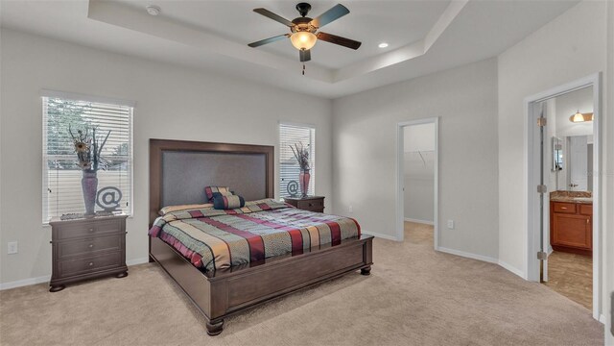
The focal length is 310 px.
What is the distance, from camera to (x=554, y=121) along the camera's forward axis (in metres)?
4.71

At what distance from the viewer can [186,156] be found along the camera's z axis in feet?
14.3

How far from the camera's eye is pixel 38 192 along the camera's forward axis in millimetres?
3385

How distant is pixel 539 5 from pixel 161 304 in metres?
4.42

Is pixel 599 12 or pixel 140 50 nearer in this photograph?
pixel 599 12

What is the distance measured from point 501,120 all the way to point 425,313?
2723 millimetres

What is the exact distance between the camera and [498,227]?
13.2 ft

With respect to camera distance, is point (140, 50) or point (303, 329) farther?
point (140, 50)

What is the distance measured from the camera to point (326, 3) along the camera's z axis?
3123mm

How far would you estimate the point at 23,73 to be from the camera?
10.8 ft

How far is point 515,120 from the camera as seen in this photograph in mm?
3654

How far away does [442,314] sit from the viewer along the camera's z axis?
2656 mm

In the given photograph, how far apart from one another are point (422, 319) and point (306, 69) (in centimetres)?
384

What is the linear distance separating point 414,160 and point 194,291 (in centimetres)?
601

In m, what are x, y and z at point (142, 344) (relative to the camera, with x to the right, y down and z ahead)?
(-1.20, 1.25, 2.23)

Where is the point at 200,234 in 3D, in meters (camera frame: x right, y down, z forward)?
(-1.03, 0.59, 2.98)

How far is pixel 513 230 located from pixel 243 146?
155 inches

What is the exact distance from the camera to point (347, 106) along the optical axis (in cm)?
604

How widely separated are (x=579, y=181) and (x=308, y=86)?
4521mm

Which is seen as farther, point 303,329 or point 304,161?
point 304,161

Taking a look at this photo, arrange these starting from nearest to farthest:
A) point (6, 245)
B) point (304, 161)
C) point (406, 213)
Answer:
point (6, 245) < point (304, 161) < point (406, 213)

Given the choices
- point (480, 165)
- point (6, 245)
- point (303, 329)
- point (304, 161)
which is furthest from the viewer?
point (304, 161)

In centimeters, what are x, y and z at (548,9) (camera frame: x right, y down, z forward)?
(223, -151, 283)
